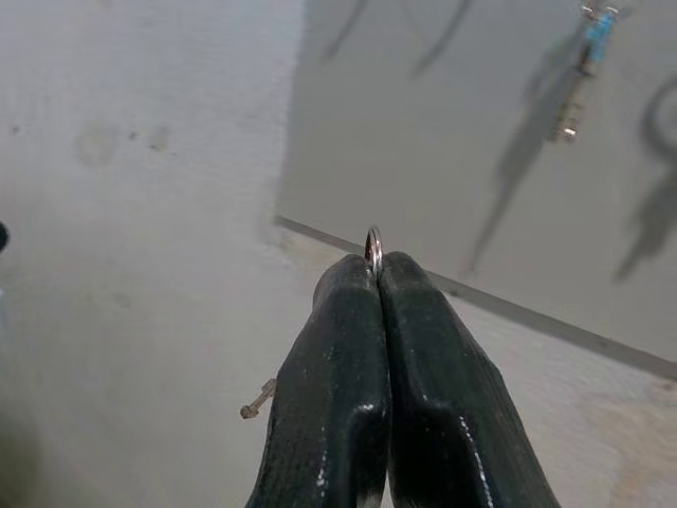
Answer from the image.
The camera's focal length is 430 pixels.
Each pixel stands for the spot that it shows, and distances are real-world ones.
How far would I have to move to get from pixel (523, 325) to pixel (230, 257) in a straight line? 0.240 metres
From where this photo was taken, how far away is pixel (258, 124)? 0.330 metres
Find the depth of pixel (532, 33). 0.216 metres
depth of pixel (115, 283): 0.484 metres
